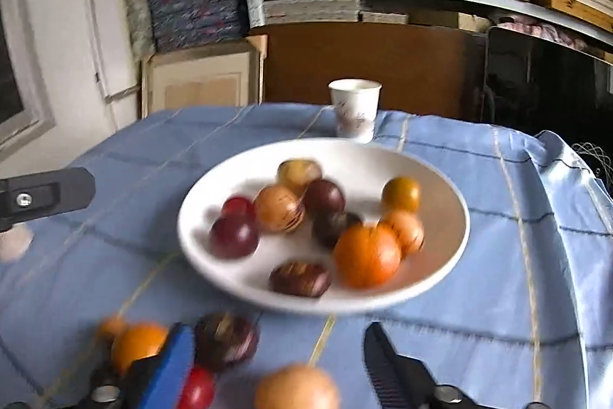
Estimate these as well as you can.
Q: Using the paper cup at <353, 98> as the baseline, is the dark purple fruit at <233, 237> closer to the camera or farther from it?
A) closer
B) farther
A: A
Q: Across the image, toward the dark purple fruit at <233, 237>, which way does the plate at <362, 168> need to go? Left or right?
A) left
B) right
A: A
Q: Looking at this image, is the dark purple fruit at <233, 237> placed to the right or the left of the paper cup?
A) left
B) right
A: A
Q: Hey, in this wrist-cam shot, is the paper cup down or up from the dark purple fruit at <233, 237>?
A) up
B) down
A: A
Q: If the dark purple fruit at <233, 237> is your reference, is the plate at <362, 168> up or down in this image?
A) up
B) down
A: A
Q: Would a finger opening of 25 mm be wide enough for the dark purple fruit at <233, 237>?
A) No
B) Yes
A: A
